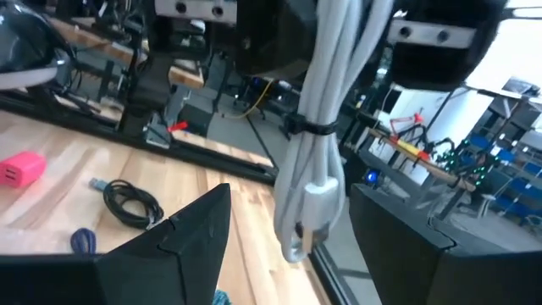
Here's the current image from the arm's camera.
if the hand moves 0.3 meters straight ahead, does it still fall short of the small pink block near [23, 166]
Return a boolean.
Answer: False
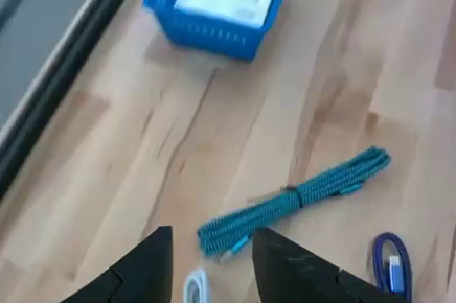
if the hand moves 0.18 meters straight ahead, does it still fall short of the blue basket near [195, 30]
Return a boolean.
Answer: True
